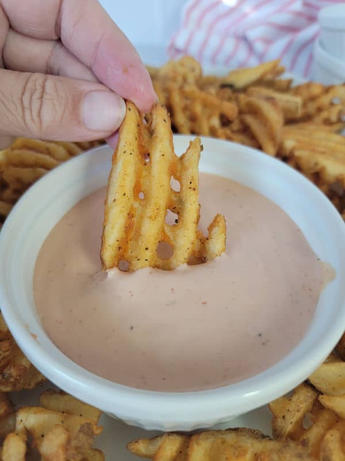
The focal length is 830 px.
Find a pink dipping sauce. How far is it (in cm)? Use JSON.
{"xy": [181, 300], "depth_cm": 21.4}
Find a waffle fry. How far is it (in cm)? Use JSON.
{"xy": [156, 199], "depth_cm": 22.1}
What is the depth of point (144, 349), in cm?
20.6
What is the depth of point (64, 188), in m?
0.255
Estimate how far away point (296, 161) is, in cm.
28.3
